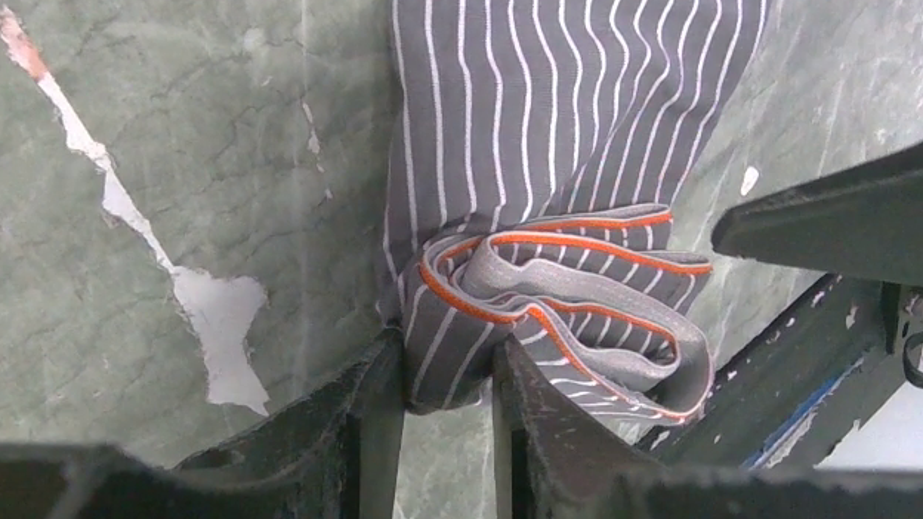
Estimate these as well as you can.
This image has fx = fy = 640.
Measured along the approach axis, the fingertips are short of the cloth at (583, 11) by 5.5 cm.
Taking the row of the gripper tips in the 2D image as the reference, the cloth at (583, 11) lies above it.
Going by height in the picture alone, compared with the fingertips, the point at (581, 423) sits lower.
